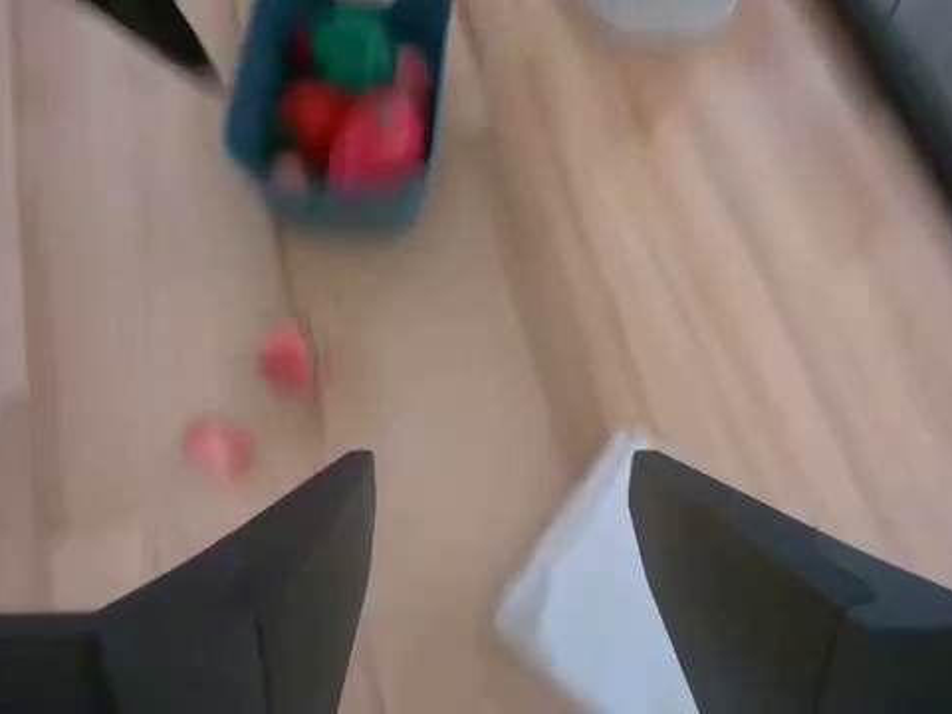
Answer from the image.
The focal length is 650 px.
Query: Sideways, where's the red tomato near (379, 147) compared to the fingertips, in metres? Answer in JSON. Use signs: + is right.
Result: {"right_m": -0.047}
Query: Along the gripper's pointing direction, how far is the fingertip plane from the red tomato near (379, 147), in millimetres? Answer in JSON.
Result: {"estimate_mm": 243}
